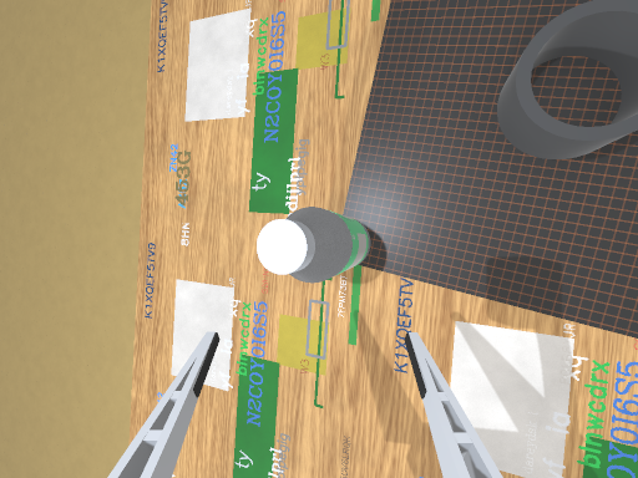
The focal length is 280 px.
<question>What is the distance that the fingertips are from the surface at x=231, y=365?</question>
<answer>~269 millimetres.</answer>
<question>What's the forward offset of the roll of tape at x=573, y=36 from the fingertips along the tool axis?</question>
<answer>~183 millimetres.</answer>
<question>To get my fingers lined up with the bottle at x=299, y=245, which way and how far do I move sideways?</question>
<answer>Left 8 millimetres.</answer>
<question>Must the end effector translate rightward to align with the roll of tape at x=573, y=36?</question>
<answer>Yes.</answer>
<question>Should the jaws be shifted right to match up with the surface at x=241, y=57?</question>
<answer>No.</answer>
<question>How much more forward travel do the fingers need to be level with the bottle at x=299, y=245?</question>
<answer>~46 millimetres.</answer>
